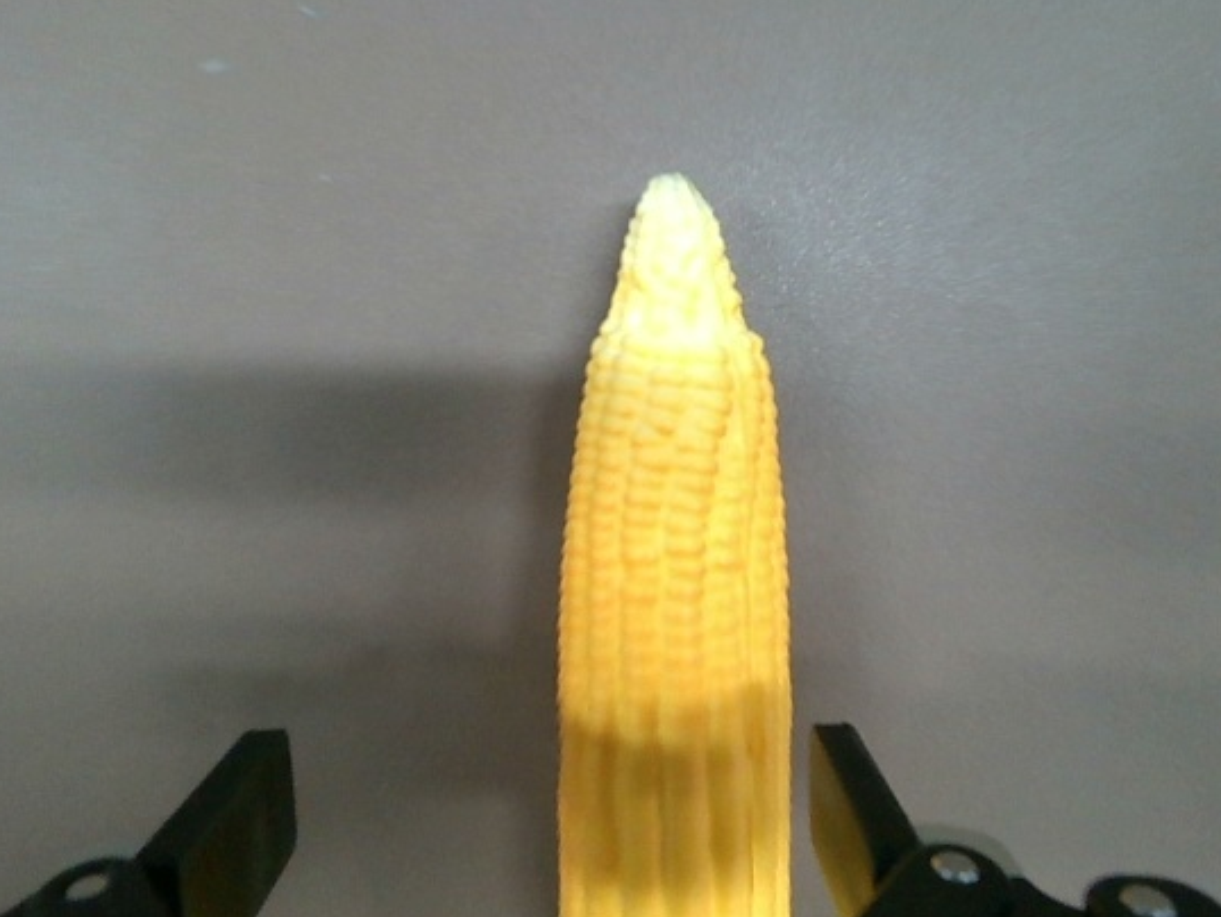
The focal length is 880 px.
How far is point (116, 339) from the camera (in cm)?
19.9
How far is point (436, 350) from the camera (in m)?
0.198
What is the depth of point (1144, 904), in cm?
9.4
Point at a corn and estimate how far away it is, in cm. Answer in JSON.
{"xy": [675, 566], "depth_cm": 14.7}
